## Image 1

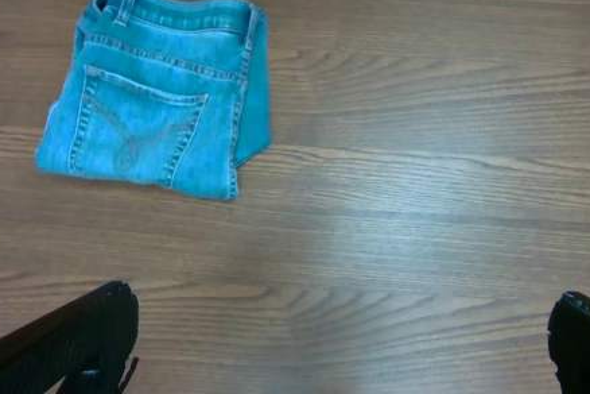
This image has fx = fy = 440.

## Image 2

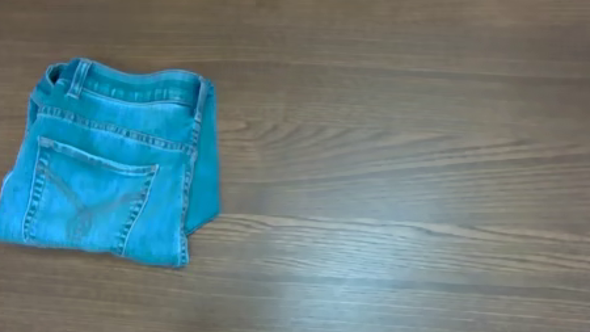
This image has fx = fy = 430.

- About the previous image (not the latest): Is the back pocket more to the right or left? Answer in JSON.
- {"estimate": "left"}
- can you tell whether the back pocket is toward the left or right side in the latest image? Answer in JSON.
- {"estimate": "left"}
